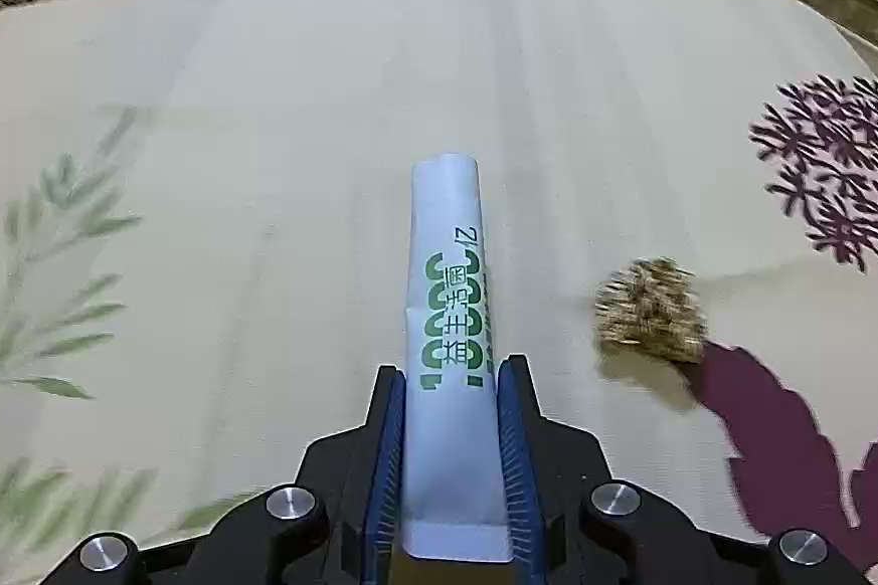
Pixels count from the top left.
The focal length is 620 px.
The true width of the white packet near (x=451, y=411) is 1.7 cm.
